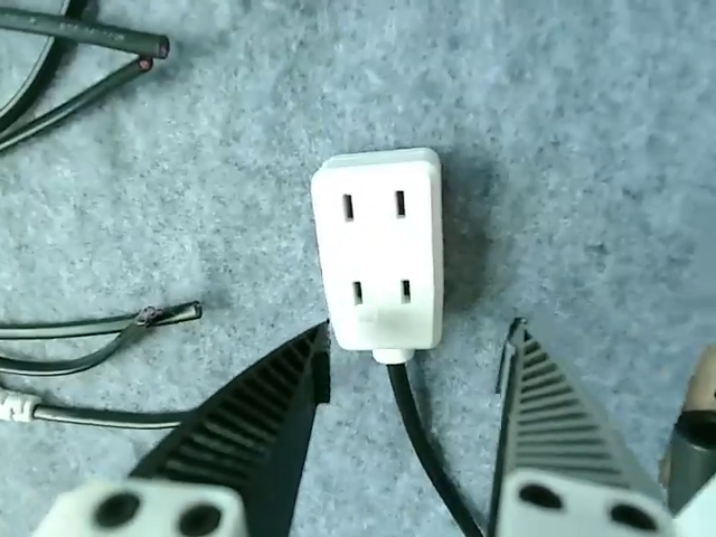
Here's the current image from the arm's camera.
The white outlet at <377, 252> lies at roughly 0.12 m from the camera.
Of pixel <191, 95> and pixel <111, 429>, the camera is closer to pixel <191, 95>.
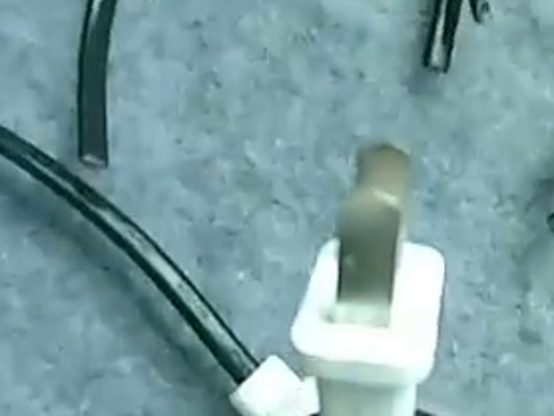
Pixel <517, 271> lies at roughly 0.17 m from the camera.
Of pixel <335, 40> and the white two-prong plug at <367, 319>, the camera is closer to the white two-prong plug at <367, 319>.
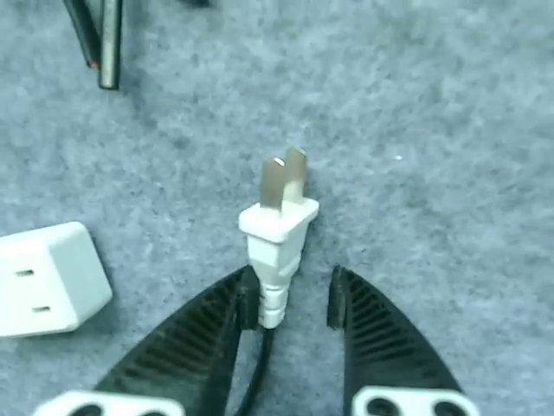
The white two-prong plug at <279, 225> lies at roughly 0.12 m from the camera.
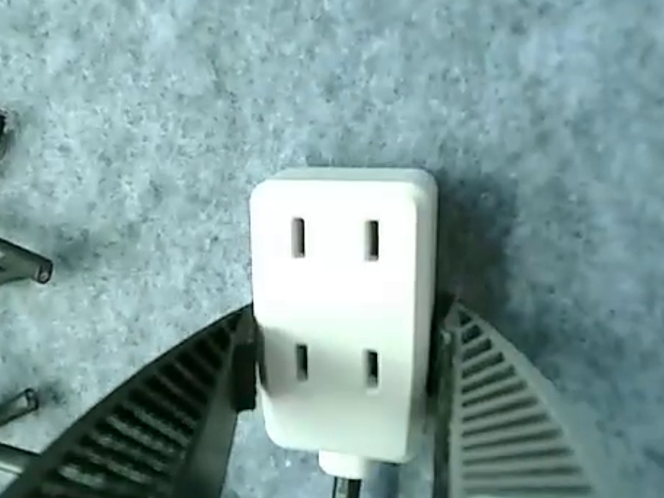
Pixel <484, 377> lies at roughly 0.10 m from the camera.
